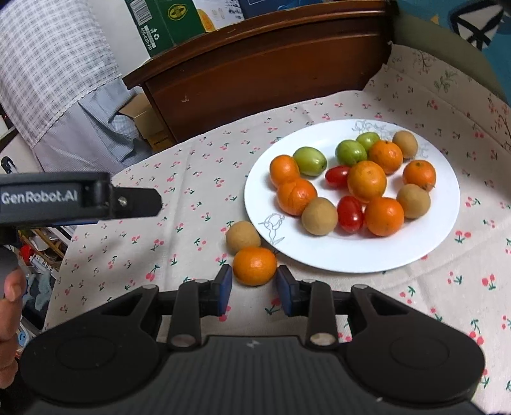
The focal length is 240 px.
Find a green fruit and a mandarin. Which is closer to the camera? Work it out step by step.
Green fruit: pixel (311, 162), depth: about 21.2 cm
Mandarin: pixel (295, 195), depth: about 18.4 cm
Depths: 18.4 < 21.2
Closer to the camera: mandarin
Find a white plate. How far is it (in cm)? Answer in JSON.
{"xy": [338, 251], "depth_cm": 15.6}
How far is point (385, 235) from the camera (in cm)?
14.7
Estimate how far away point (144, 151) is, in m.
0.624
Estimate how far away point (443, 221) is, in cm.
13.5
